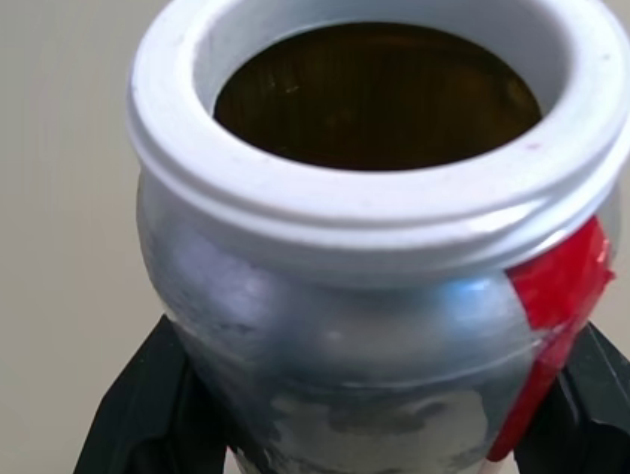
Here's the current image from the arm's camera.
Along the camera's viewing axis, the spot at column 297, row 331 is 61 millimetres out.
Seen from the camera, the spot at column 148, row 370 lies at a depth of 86 millimetres.
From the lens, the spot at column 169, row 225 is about 66 millimetres away.
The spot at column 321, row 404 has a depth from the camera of 67 millimetres.
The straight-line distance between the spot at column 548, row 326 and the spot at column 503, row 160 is 20 millimetres.
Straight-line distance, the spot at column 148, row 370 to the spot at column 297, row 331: 35 millimetres.
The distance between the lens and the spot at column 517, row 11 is 73 millimetres.
